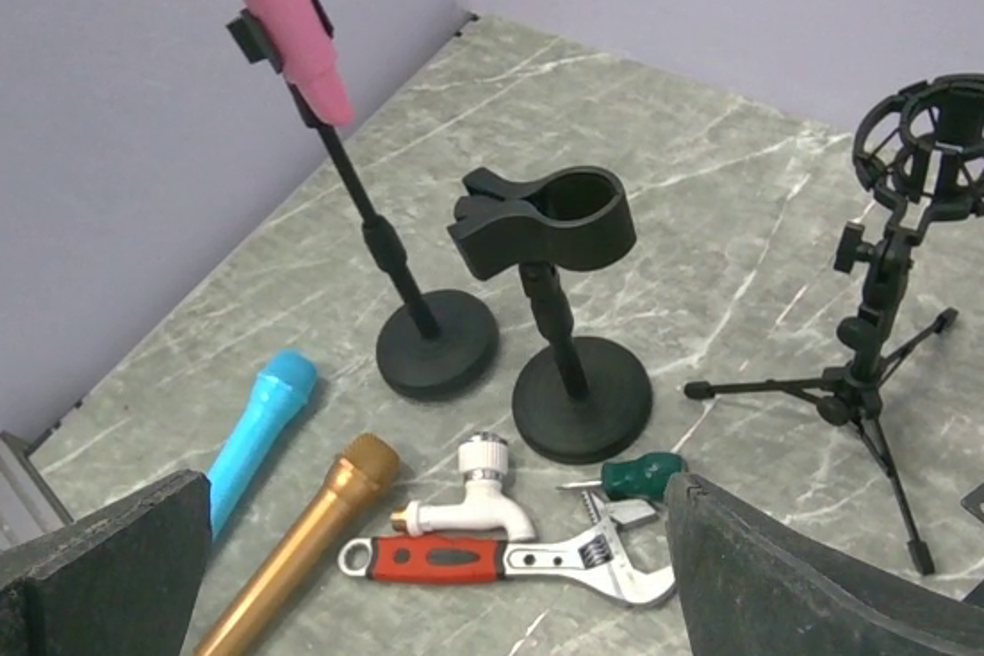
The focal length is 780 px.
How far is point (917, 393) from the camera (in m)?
0.546
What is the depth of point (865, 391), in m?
0.488
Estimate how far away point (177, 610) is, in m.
0.133
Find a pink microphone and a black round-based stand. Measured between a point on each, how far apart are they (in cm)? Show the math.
Pink microphone: pixel (305, 40), depth ~ 39.7 cm
Black round-based stand: pixel (430, 366), depth ~ 65.8 cm
Difference across the image ~ 17.0 cm
Depth difference = 65.8 - 39.7 = 26.1 cm
Straight-line distance = sqrt(difference across the image**2 + depth difference**2) = sqrt(17.0**2 + 26.1**2) = 31.1 cm
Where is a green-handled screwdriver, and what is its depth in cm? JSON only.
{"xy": [635, 480], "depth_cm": 54.7}
